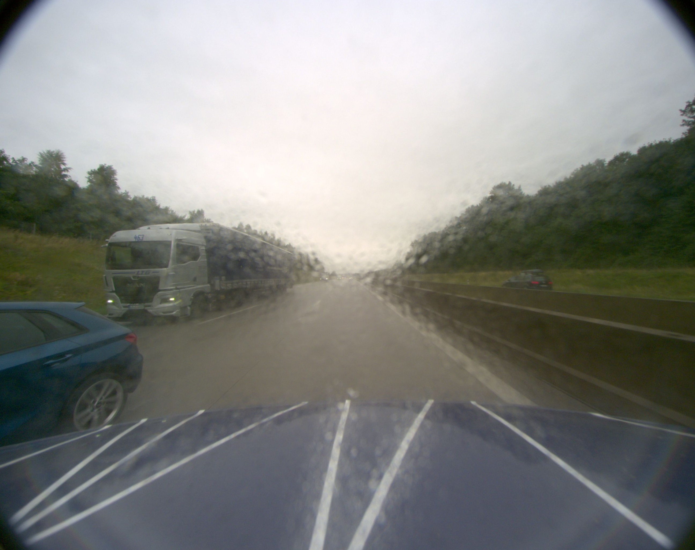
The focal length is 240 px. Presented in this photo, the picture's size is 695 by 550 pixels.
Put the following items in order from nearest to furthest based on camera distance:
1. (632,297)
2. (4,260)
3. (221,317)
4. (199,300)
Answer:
(199,300) < (221,317) < (4,260) < (632,297)

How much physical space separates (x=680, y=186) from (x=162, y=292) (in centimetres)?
5905

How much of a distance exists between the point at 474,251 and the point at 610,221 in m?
38.7

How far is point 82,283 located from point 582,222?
65290mm

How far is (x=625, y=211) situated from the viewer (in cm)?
3924

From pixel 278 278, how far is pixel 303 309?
8.62 meters

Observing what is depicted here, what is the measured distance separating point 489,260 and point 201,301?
75929 mm

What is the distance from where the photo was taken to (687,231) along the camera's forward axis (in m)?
30.2

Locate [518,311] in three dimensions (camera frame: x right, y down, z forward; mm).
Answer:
(5631, 1111, 8117)

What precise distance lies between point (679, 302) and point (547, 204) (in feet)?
180

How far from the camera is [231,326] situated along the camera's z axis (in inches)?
339

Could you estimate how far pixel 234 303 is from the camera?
12.7 metres

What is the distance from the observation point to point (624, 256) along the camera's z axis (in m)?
36.4

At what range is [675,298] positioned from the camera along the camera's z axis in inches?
631

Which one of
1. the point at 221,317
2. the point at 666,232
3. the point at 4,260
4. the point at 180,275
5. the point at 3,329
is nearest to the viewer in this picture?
the point at 3,329

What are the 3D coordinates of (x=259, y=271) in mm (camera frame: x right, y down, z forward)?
(-5866, -425, 15959)

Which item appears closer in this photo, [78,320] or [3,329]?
[3,329]

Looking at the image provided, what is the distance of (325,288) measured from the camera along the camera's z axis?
31.2 metres

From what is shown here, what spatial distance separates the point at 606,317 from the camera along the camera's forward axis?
17.5ft

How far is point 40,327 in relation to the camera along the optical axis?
2214mm

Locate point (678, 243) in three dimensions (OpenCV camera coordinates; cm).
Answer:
(4056, -416, 3001)

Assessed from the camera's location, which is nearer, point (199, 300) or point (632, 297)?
point (199, 300)

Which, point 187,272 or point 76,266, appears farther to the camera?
point 76,266
